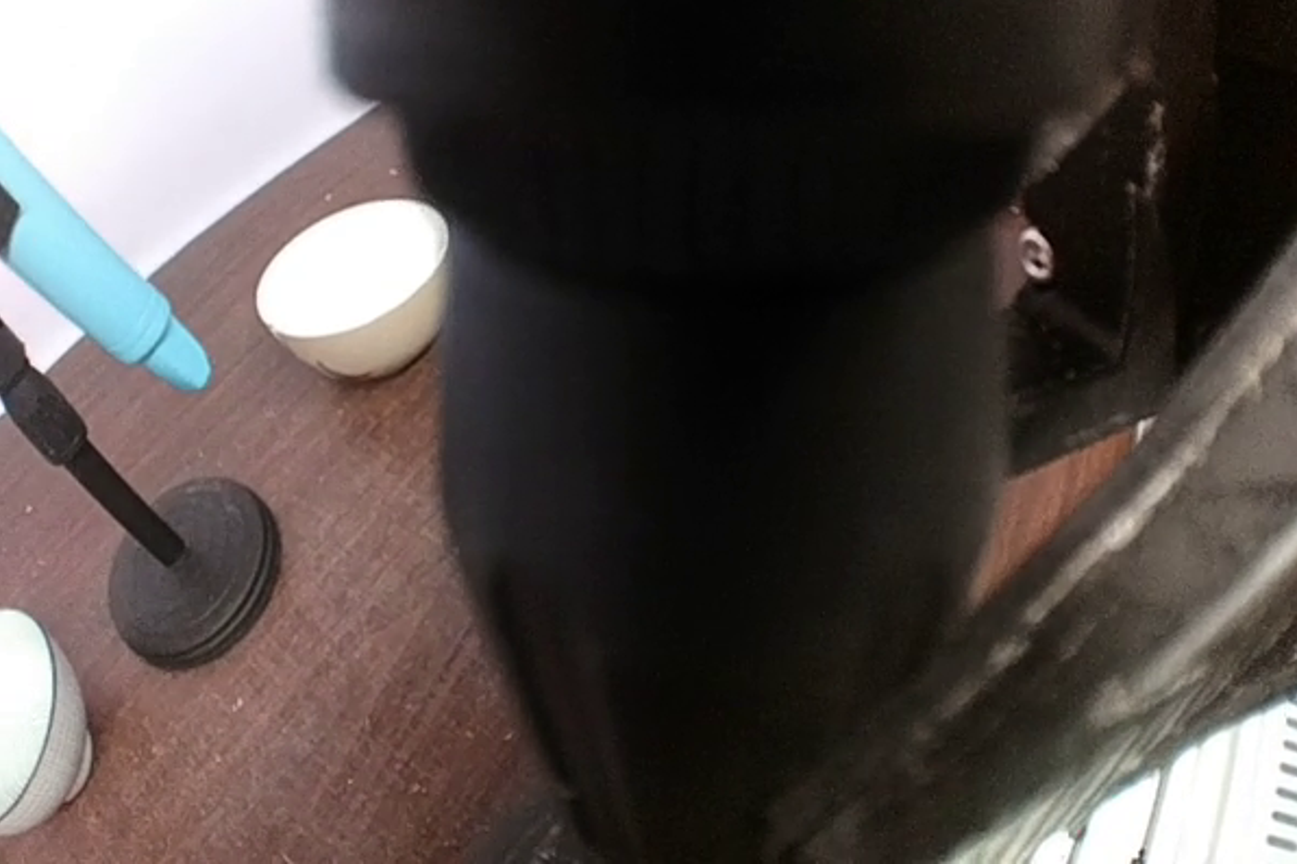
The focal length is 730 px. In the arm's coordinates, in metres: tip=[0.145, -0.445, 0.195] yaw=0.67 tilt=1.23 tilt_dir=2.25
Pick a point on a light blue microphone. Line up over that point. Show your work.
Light blue microphone: pixel (81, 266)
Spot straight below the gripper: below the picture
Error right in the picture ≈ -0.226 m
Error up in the picture ≈ 0.130 m
Picture right, in the arm's axes = (cos(yaw), sin(yaw)) = (cos(0.67), sin(0.67)) = (0.784, 0.621)
Picture up, in the arm's axes = (-sin(yaw), cos(yaw)) = (-0.621, 0.784)
Move = error right × picture right + error up × picture up = -0.226 × (0.784, 0.621) + 0.130 × (-0.621, 0.784) = (-0.258, -0.038) m
Goal = tip + move = (0.145, -0.445) + (-0.258, -0.038) = (-0.113, -0.483) m
Length of the move = √((-0.258)² + (-0.038)²) = 0.261 m
Lined up before the move (within 0.02 m)? 0.261 ≥ 0.02, so no
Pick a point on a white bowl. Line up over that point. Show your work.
White bowl: pixel (353, 292)
Spot straight below the gripper: below the picture
Error right in the picture ≈ -0.231 m
Error up in the picture ≈ 0.295 m
Picture right, in the arm's axes = (cos(yaw), sin(yaw)) = (cos(0.67), sin(0.67)) = (0.784, 0.621)
Picture up, in the arm's axes = (-sin(yaw), cos(yaw)) = (-0.621, 0.784)
Move = error right × picture right + error up × picture up = -0.231 × (0.784, 0.621) + 0.295 × (-0.621, 0.784) = (-0.364, 0.088) m
Goal = tip + move = (0.145, -0.445) + (-0.364, 0.088) = (-0.219, -0.357) m
Length of the move = √((-0.364)² + 0.088²) = 0.374 m
Lined up before the move (within 0.02 m)? 0.374 ≥ 0.02, so no
